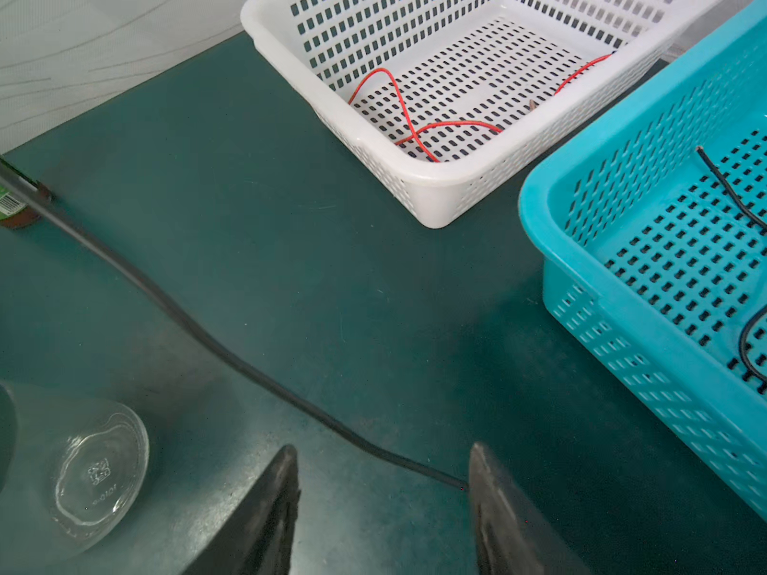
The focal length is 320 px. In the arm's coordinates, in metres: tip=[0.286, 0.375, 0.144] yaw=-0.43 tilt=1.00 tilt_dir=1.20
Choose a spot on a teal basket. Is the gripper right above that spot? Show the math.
Teal basket: at (662, 272)
Spot straight below the gripper: (398, 471)
Error right in the picture ~ 0.201 m
Error up in the picture ~ 0.119 m
Picture right, in the arm's axes = (cos(yaw), sin(yaw)) = (cos(-0.43), sin(-0.43)) = (0.909, -0.417)
Picture up, in the arm's axes = (-sin(yaw), cos(yaw)) = (0.417, 0.909)
Move = error right * picture right + error up * picture up = 0.201 * (0.909, -0.417) + 0.119 * (0.417, 0.909) = (0.232, 0.024) m
New position = tip + move = (0.286, 0.375) + (0.232, 0.024) = (0.518, 0.399) m
Distance to move = sqrt(0.232**2 + 0.024**2) = 0.233 m
Lined up (within 0.02 m)? 0.233 >= 0.02, so no
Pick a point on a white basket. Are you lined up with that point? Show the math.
White basket: at (477, 56)
Spot straight below the gripper: (398, 471)
Error right in the picture ~ 0.103 m
Error up in the picture ~ 0.386 m
Picture right, in the arm's axes = (cos(yaw), sin(yaw)) = (cos(-0.43), sin(-0.43)) = (0.909, -0.417)
Picture up, in the arm's axes = (-sin(yaw), cos(yaw)) = (0.417, 0.909)
Move = error right * picture right + error up * picture up = 0.103 * (0.909, -0.417) + 0.386 * (0.417, 0.909) = (0.255, 0.308) m
New position = tip + move = (0.286, 0.375) + (0.255, 0.308) = (0.541, 0.683) m
Distance to move = sqrt(0.255**2 + 0.308**2) = 0.400 m
Lined up (within 0.02 m)? 0.400 >= 0.02, so no
